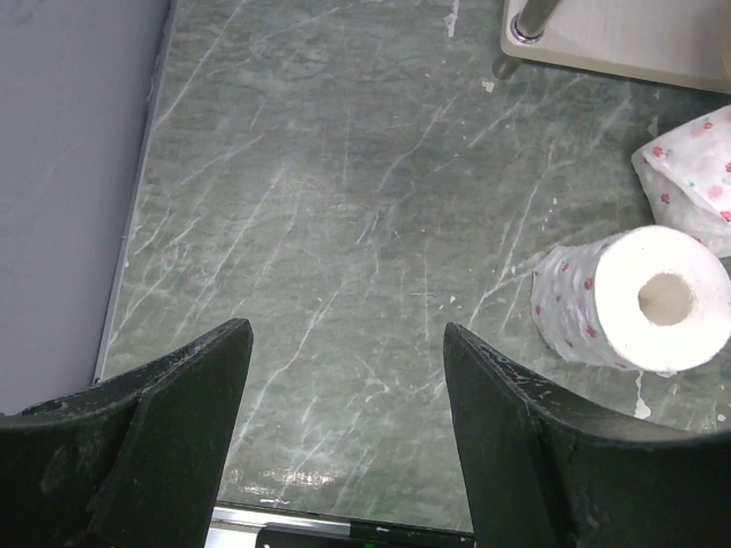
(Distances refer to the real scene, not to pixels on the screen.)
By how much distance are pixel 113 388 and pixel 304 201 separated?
361mm

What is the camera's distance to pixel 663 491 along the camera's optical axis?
0.049 metres

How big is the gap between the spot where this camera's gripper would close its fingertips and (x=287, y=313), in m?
0.281

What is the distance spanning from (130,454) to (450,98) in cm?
45.4

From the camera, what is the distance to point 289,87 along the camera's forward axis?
44.4cm

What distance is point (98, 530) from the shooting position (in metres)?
0.065

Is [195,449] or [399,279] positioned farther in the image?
[399,279]

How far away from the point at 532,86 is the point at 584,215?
0.470ft

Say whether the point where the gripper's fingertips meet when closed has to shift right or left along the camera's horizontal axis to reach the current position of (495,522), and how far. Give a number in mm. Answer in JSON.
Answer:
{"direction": "right", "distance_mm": 27}

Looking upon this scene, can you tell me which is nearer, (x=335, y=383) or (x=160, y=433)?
(x=160, y=433)

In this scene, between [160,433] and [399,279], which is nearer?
[160,433]

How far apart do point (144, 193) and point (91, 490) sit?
1.373 ft

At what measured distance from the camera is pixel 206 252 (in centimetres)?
42.2

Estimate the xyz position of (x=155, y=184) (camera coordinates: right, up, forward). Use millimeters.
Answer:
(-200, 89, 427)

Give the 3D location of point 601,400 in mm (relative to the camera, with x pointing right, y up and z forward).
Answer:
(228, -119, 427)

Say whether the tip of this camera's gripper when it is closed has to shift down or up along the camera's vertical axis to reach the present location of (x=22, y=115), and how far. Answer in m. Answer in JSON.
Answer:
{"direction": "up", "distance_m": 0.126}

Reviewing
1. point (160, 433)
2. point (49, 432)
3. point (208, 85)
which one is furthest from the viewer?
point (208, 85)

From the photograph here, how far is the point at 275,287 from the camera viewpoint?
42.2 cm

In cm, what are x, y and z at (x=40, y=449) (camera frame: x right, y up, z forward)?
(-3.6, -1.9, 4.9)

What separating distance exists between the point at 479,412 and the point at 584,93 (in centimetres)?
46.4

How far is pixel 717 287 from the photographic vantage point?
1.065ft

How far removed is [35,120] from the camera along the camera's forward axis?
1.012 feet

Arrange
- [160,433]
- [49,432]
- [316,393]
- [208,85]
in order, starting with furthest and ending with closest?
1. [208,85]
2. [316,393]
3. [160,433]
4. [49,432]

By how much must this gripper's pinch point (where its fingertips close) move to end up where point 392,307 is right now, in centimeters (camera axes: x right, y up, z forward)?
(2.6, -1.0, 27.6)

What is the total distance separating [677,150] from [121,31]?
1.608 ft

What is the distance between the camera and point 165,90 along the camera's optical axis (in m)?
0.437

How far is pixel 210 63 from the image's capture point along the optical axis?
443 mm
